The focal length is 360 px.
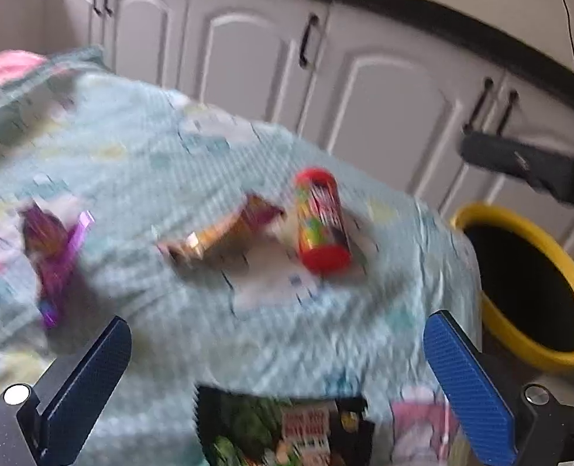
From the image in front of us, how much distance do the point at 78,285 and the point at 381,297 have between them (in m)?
0.19

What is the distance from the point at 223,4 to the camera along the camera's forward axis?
76.6cm

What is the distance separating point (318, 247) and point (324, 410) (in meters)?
0.11

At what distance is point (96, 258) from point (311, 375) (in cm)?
14.3

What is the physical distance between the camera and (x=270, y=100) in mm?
859

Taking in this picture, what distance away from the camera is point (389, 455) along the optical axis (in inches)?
5.87

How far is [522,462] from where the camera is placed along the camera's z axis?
48mm

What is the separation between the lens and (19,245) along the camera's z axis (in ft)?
0.60

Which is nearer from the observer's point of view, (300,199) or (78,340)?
(78,340)

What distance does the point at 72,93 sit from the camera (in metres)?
0.34

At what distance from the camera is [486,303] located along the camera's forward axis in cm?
31.7

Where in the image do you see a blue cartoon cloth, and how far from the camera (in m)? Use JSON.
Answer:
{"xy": [168, 166], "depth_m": 0.287}

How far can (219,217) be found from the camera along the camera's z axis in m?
0.26

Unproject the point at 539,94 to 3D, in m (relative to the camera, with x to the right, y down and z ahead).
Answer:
(0.507, -0.270, 0.551)

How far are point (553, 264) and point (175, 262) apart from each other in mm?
539

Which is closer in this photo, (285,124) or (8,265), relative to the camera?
(8,265)

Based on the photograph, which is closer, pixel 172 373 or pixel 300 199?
pixel 172 373

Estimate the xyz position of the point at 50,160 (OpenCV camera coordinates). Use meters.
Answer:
(-0.200, -0.060, 0.253)
